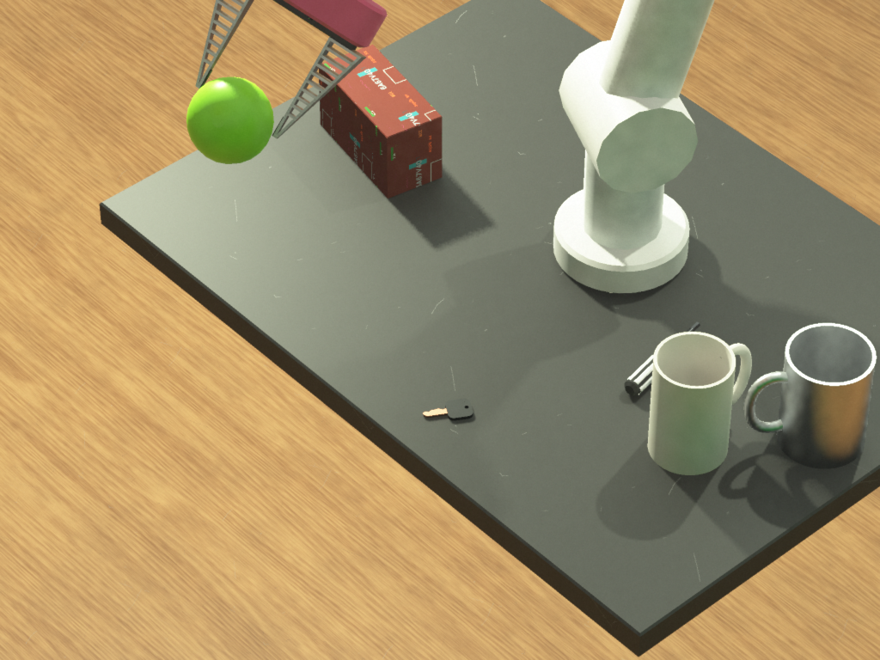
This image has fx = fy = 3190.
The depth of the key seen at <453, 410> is 2.9 m.
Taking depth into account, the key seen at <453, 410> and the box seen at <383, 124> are 0.3 m apart.
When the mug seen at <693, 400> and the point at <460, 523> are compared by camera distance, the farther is the point at <460, 523>.
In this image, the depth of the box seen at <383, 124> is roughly 3.1 m.
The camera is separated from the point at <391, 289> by 3.0 m.
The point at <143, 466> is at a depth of 4.1 m.
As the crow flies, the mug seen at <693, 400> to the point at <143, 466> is 1.5 m.
